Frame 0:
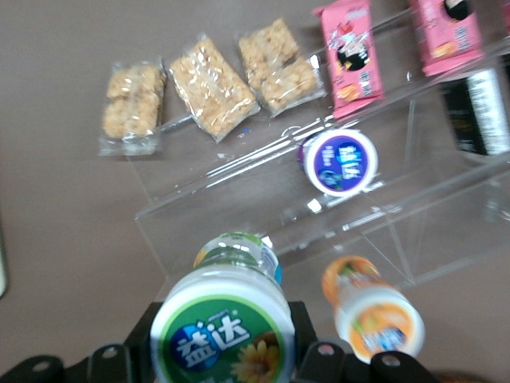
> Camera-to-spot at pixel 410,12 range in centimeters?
41.6 centimeters
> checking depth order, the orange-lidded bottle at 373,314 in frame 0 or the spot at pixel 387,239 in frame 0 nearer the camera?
The orange-lidded bottle at 373,314 in frame 0
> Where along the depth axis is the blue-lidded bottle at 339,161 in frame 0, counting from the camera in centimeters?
27.7 centimeters
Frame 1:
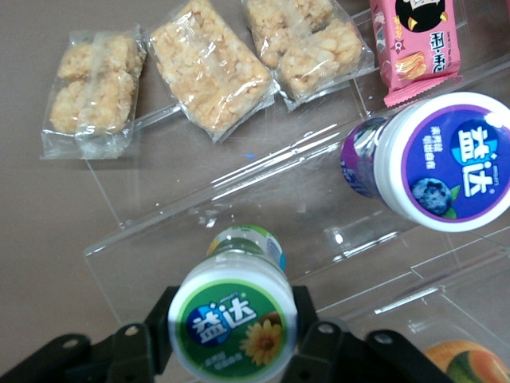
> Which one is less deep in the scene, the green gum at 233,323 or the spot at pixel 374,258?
The green gum at 233,323
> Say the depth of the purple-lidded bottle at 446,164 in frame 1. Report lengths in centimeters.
11.7 centimeters
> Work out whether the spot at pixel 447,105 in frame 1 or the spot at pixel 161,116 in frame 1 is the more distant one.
The spot at pixel 161,116 in frame 1
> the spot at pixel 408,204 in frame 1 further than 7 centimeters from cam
Yes
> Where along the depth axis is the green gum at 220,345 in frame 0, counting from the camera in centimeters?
12.3 centimeters
